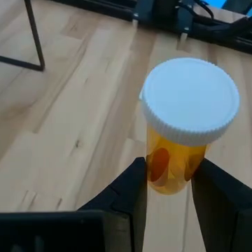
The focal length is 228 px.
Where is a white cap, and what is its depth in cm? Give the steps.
Pixel: (190, 97)
Edges: (146, 80), (230, 121)
Size in pixels = √((230 − 146)² + (121 − 80)²) = 93 px
Actual size ≈ 2.4 cm
Distance from the camera = focal length × actual size / size in pixels = 228 × 2.4 / 93 = 5.9 cm
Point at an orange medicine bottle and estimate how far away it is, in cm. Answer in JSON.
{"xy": [169, 162], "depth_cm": 7.7}
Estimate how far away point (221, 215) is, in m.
0.07
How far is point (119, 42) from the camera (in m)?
0.43
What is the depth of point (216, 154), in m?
0.32
